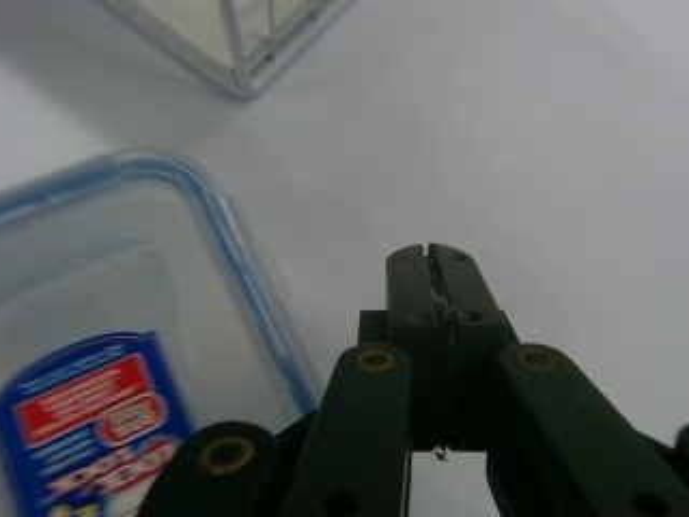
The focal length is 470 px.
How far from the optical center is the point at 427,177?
180mm

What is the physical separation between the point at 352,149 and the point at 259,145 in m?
0.035

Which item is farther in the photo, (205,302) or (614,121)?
(614,121)

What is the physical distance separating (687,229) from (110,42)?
24.1cm

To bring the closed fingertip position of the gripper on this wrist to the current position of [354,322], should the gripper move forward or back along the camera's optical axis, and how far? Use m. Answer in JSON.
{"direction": "forward", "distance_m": 0.055}

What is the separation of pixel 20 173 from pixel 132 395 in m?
0.108

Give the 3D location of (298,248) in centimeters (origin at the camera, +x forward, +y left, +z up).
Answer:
(17.1, 1.6, 0.3)

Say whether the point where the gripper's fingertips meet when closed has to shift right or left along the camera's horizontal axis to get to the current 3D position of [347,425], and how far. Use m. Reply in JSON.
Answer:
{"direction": "left", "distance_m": 0.019}

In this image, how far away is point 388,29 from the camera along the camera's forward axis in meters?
0.192

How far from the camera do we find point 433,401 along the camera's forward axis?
0.078 m

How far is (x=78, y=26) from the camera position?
0.597 ft

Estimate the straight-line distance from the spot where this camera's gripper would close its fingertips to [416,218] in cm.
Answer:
6.9

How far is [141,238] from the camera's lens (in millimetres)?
168

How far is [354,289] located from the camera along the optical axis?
169 millimetres

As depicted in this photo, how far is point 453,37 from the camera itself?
0.636 ft

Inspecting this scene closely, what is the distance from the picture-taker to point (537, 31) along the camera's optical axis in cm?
19.8

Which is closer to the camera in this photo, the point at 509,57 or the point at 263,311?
the point at 263,311

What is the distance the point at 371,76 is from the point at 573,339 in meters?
0.130

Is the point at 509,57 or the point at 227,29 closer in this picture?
the point at 227,29

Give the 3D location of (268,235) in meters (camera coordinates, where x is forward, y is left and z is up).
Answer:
(0.171, 0.027, 0.008)

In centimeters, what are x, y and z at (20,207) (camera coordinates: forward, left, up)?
(16.7, 10.8, 1.7)

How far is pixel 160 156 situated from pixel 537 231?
0.144m

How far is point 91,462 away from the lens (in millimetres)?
102

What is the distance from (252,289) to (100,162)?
0.070 meters

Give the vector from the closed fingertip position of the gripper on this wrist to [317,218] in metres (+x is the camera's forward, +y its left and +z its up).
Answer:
(0.062, 0.029, 0.021)
